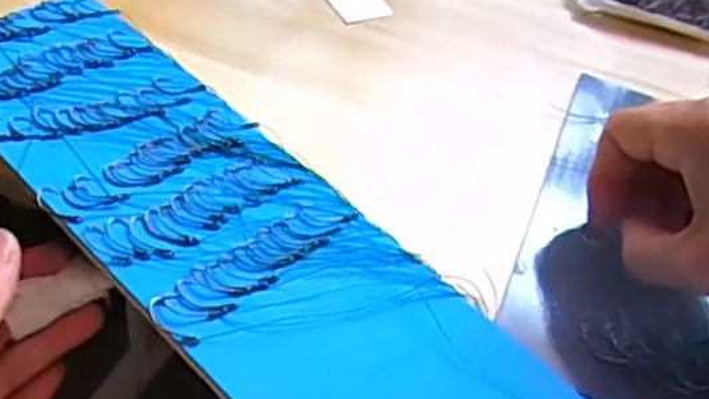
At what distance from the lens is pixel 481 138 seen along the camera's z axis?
42.2cm

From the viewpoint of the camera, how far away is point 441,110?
437 mm

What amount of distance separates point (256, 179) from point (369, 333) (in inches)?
3.50

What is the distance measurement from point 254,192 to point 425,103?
12.8 centimetres

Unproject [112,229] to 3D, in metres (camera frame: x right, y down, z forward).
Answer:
(-0.097, 0.012, 0.326)

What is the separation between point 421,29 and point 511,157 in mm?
105

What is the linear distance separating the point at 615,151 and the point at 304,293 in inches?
5.70

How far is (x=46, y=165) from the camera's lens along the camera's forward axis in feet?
1.130

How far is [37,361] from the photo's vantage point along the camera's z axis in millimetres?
356

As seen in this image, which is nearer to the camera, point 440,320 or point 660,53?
point 440,320

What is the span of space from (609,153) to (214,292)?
0.576 ft

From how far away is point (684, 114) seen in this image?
1.049ft

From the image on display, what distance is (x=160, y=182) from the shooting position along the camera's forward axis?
1.138ft

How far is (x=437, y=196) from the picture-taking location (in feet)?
1.310

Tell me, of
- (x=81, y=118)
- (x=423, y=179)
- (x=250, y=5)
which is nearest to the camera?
(x=81, y=118)

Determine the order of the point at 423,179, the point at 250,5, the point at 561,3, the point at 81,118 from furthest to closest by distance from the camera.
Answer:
the point at 561,3, the point at 250,5, the point at 423,179, the point at 81,118

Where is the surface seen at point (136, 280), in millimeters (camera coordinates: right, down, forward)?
(-83, 31, 312)

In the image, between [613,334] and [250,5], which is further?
[250,5]

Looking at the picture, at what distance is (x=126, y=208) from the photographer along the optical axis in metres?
0.335

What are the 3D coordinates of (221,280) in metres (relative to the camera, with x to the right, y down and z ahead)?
(-0.052, 0.031, 0.318)

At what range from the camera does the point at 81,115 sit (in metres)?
0.367

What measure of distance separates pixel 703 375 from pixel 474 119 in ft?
0.542

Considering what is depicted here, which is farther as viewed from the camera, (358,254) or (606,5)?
(606,5)
